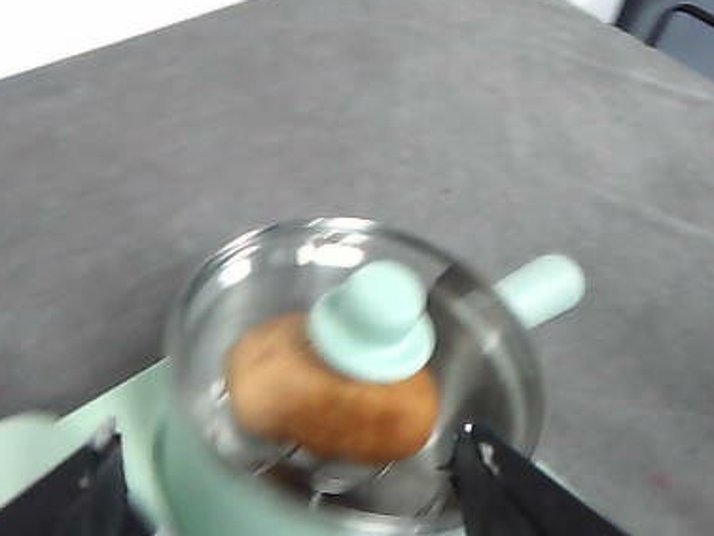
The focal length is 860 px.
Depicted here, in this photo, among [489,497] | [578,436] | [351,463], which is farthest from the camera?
[578,436]

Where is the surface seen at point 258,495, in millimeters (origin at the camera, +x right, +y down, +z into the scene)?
(-35, 80, 304)

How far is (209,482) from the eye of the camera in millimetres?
324

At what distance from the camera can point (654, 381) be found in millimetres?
594

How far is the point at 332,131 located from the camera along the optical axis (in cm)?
69.7

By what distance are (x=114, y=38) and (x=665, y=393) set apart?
50.8 centimetres

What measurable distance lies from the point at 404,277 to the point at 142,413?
0.518 feet

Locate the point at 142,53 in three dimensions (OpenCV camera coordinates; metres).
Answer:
(-0.180, -0.181, 0.710)

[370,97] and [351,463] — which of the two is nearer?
[351,463]

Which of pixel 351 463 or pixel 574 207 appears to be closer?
pixel 351 463

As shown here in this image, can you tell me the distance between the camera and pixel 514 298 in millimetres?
443

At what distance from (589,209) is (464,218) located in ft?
0.37

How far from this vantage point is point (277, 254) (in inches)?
15.92

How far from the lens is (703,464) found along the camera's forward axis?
0.55 m

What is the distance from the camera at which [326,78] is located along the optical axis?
2.449 feet

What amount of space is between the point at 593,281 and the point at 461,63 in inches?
10.70

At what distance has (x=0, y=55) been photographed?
0.64m

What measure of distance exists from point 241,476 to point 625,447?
1.058 feet

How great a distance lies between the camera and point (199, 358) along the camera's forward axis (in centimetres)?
36.0

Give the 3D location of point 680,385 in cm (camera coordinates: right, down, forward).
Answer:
(21.5, 7.8, 59.7)

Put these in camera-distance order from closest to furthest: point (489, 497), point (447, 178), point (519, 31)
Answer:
1. point (489, 497)
2. point (447, 178)
3. point (519, 31)

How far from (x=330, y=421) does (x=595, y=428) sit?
0.26 m

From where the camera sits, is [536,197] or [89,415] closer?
[89,415]
